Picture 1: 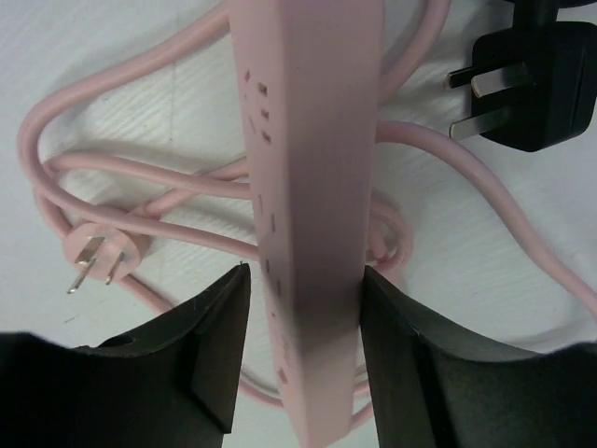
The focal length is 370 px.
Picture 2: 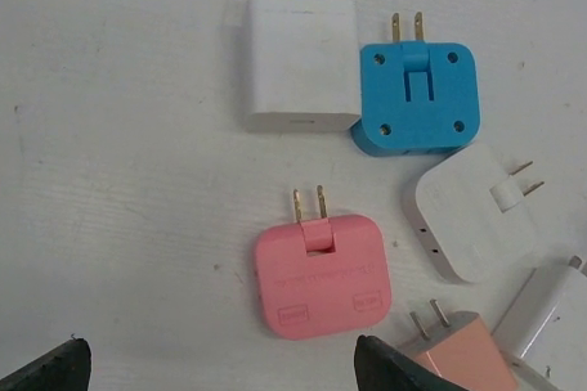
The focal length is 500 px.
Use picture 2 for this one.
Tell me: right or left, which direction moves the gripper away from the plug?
Left
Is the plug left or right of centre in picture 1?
Left
